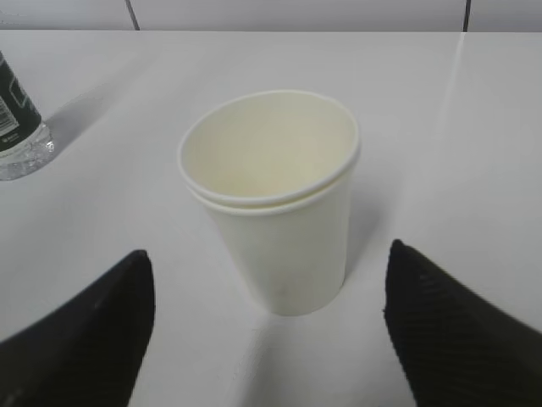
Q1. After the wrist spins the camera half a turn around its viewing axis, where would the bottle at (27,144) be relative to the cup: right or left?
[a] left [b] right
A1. b

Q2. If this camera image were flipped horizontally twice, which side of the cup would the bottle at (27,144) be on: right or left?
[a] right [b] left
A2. b

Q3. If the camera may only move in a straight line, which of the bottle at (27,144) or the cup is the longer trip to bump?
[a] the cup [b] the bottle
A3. b

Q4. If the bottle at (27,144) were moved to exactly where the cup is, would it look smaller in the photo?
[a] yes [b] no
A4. b

